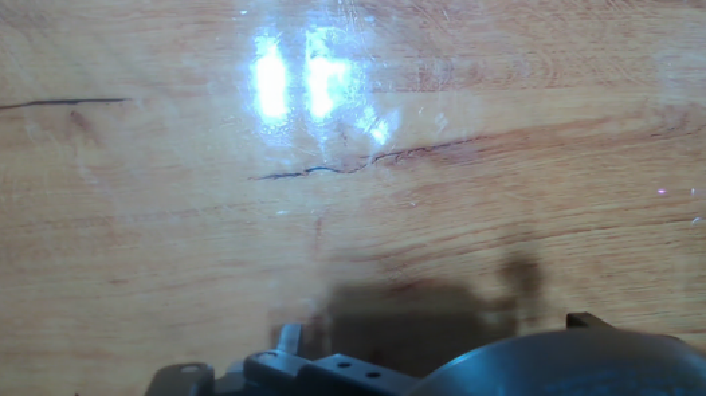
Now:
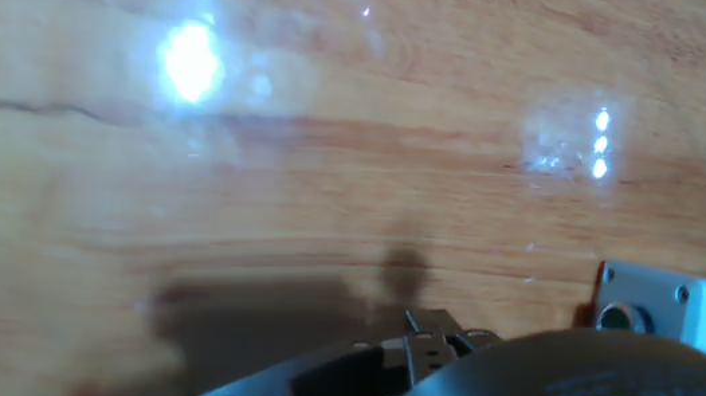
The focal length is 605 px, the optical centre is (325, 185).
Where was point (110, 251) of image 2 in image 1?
[364, 261]
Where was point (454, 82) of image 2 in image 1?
[592, 79]
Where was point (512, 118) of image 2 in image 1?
[648, 95]
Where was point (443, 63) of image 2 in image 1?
[580, 66]
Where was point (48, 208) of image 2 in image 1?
[318, 239]
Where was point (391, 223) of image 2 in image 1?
[564, 200]
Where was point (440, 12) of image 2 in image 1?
[569, 28]
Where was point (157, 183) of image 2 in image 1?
[384, 207]
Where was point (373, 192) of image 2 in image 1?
[545, 179]
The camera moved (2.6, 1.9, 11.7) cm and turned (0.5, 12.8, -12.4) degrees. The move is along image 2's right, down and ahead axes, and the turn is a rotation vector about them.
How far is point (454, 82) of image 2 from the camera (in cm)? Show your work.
In image 1: (592, 79)
Lens distortion: small
With the camera's turn undone = (592, 79) rotated by (-0.5, -12.8, 12.4) degrees = (458, 133)
Parallax in y = 133 - 82 = 51 px
Pixels from centre = 133 - 185 = -52 px
Depth = (focal length * move down - pixels from centre * move ahead) / parallax = (605 * 1.9 - (-52) * 11.7) / 51 = (1149.5 - (-608.4)) / 51 = 1757.9 / 51 = 34.5 cm
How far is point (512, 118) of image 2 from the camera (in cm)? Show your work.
In image 1: (648, 95)
Lens distortion: small
With the camera's turn undone = (648, 95) rotated by (-0.5, -12.8, 12.4) degrees = (501, 159)
Parallax in y = 159 - 118 = 41 px
Pixels from centre = 159 - 185 = -26 px
Depth = (focal length * move down - pixels from centre * move ahead) / parallax = (605 * 1.9 - (-26) * 11.7) / 41 = (1149.5 - (-304.2)) / 41 = 1453.7 / 41 = 35.5 cm
